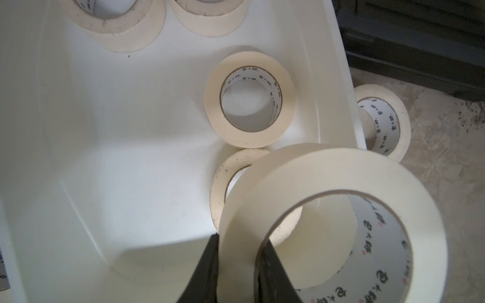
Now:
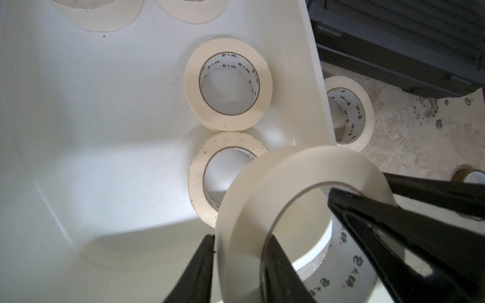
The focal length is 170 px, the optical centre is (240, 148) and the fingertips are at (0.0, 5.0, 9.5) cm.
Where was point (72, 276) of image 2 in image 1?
[103, 290]
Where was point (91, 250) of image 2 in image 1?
[120, 264]
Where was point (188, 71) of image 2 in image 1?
[208, 86]
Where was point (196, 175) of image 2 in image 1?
[217, 194]
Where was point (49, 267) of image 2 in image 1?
[84, 282]
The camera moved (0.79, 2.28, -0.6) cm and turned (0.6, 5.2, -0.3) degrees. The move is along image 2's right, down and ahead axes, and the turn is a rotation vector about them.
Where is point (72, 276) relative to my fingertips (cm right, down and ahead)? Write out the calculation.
In image 1: (103, 290)
Lens distortion: small
Without the rotation = (103, 290) rotated by (-0.6, -5.2, 0.3) degrees = (73, 304)
Parallax in y = 304 - 276 = 28 px
Pixels from centre = 304 - 148 = 156 px
Depth = (focal length × move down - pixels from centre × move ahead) / parallax = (170 × 2.28 - 156 × (-0.6)) / 28 = (387.6 - (-93.6)) / 28 = 481.2 / 28 = 17.2 cm
Right of the camera ≈ -17.1 cm
Down from the camera ≈ 12.2 cm
From the fingertips = (right, down, depth) - fingertips = (-17.1, 12.2, 17.2) - (0.0, 5.0, 9.5) = (-17.1, 7.2, 7.7) cm
Between the fingers? no
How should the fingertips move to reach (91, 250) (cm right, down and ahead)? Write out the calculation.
In image 1: (120, 264)
Lens distortion: small, but non-square pixels can throw off triangulation
Estimated depth ≈ 20.3 cm
Right of the camera ≈ -17.8 cm
Down from the camera ≈ 11.4 cm
From the fingertips = (right, down, depth) - fingertips = (-17.8, 11.4, 20.3) - (0.0, 5.0, 9.5) = (-17.8, 6.4, 10.8) cm
Between the fingers? no
